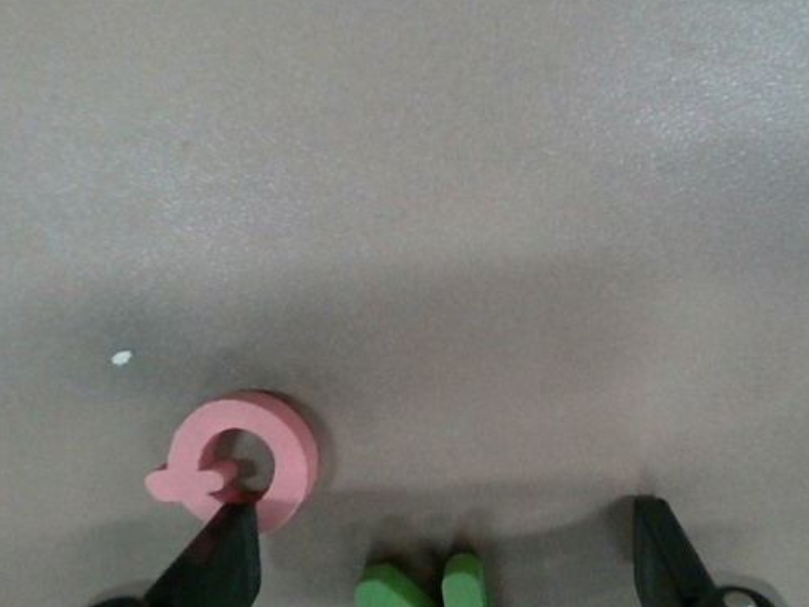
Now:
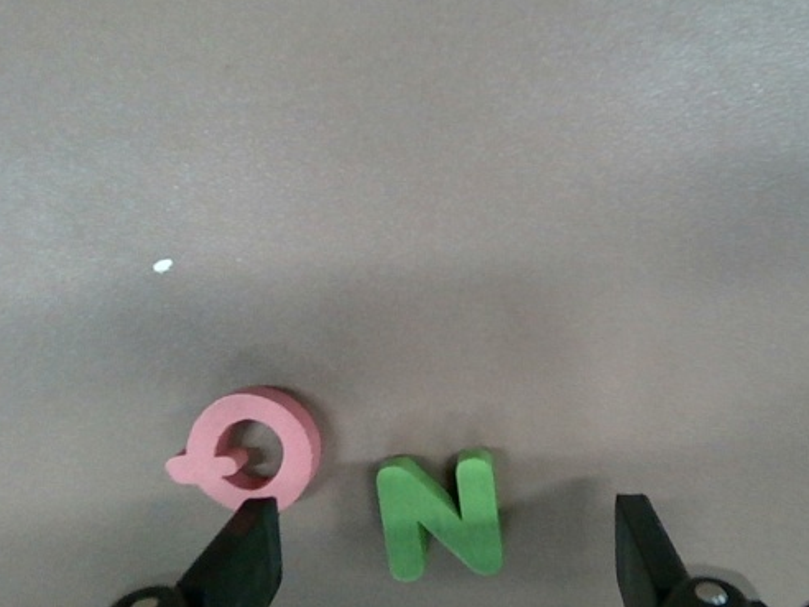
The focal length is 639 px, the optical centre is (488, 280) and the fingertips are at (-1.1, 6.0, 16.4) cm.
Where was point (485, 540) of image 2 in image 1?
out of view
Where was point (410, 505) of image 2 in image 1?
out of view
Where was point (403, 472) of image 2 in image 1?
[383, 587]
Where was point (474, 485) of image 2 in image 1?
[462, 602]
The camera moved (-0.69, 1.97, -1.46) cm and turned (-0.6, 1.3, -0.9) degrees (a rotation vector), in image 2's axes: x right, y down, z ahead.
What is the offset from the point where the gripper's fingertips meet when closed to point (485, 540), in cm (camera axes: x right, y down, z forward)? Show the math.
Same point in image 1: out of view, so can't triangulate
Estimated depth ≈ 16.1 cm
Right of the camera = (x - centre x) * depth / focal length = (485 - 488) * 16.1 / 639 = -0.1 cm
Down from the camera = (y - centre y) * depth / focal length = (540 - 280) * 16.1 / 639 = 6.6 cm
From the fingertips = (right, down, depth) - fingertips = (-0.1, 6.6, 16.1) - (-1.1, 6.0, 16.4) = (1.0, 0.6, -0.3) cm
Would the fingertips close on that exact spot? yes
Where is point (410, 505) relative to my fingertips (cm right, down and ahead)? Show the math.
Same point in image 1: out of view, so can't triangulate
Estimated depth ≈ 16.0 cm
Right of the camera = (x - centre x) * depth / focal length = (410 - 488) * 16.0 / 639 = -2.0 cm
Down from the camera = (y - centre y) * depth / focal length = (505 - 280) * 16.0 / 639 = 5.6 cm
From the fingertips = (right, down, depth) - fingertips = (-2.0, 5.6, 16.0) - (-1.1, 6.0, 16.4) = (-0.9, -0.4, -0.4) cm
Would the fingertips close on that exact spot? yes
